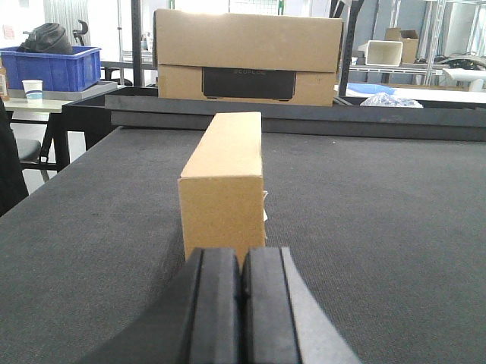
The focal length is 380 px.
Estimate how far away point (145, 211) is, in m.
0.53
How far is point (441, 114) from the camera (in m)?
0.98
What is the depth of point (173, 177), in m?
0.66
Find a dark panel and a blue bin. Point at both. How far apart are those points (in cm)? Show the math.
Dark panel: at (249, 84), depth: about 99.3 cm
Blue bin: at (52, 67), depth: about 158.6 cm
Gap across the image: about 82.0 cm
Depth gap = 158.6 - 99.3 = 59.3 cm
Distance = sqrt(gap across the image^2 + depth gap^2) = sqrt(82.0^2 + 59.3^2) = 101.2 cm
